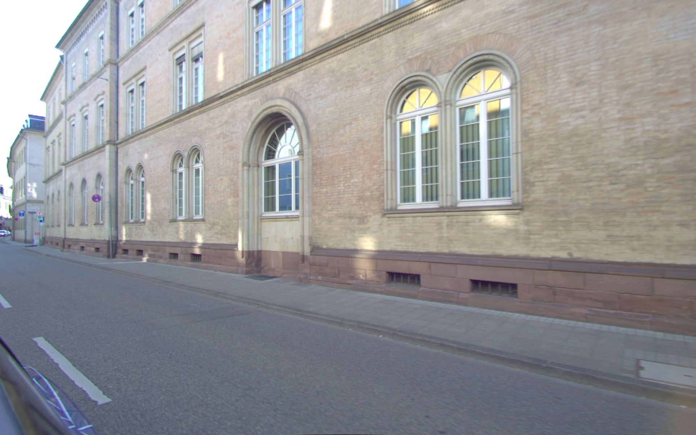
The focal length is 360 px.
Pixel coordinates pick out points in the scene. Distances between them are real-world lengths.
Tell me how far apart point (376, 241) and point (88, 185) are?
2085cm

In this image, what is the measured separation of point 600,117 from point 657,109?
65 centimetres

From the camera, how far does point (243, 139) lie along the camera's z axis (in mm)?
11434

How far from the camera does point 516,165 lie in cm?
622

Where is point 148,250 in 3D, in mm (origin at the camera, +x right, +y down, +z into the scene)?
(-8678, 1484, 16173)

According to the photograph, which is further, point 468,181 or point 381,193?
point 381,193

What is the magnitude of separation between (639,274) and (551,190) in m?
1.63

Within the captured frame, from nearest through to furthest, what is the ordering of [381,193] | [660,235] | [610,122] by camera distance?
1. [660,235]
2. [610,122]
3. [381,193]

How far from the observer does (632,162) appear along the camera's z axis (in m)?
5.16

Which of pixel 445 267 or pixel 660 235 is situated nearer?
pixel 660 235

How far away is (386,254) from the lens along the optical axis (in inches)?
307

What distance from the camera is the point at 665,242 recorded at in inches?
194

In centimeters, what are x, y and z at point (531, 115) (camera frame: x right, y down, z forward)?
(316, -163, 605)

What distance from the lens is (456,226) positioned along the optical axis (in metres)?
6.90

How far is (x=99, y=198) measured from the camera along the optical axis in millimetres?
18272

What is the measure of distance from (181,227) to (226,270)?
12.4 feet

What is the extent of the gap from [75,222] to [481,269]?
2592 centimetres

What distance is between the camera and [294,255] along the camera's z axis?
415 inches

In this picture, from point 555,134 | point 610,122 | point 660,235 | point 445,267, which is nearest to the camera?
point 660,235

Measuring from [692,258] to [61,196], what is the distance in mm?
35095

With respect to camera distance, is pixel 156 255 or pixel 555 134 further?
pixel 156 255

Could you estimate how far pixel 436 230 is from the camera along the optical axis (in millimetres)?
7159

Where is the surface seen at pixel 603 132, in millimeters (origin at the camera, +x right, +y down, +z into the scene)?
(3885, -1215, 5390)
